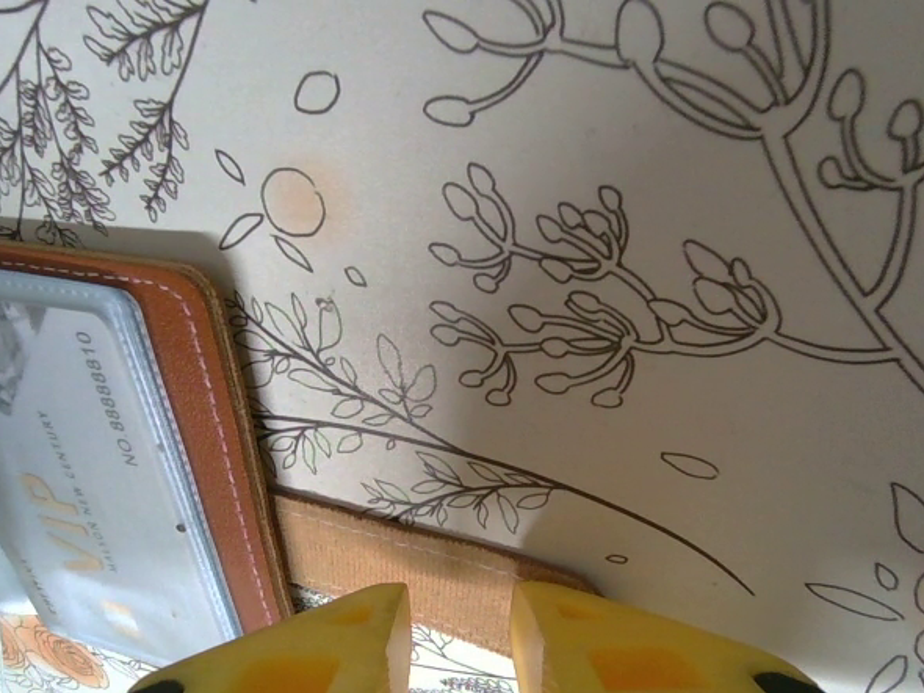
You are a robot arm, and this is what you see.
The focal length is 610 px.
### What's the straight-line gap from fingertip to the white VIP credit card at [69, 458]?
The fingertips are 3.0 inches from the white VIP credit card at [69, 458].

